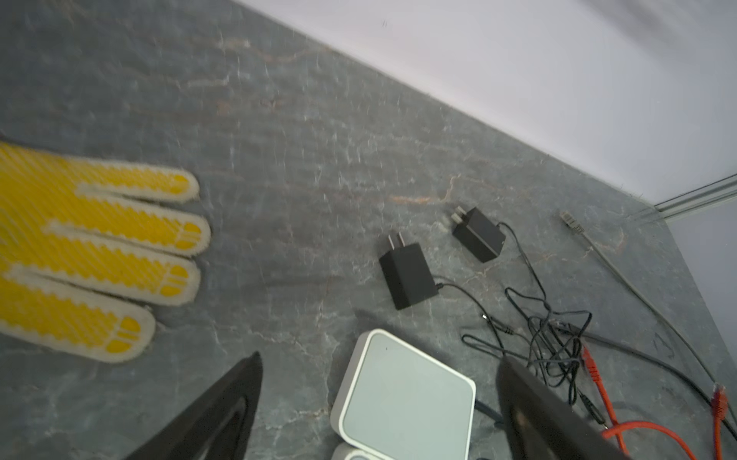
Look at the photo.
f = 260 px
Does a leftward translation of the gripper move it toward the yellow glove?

yes

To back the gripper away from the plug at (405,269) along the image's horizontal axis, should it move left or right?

left

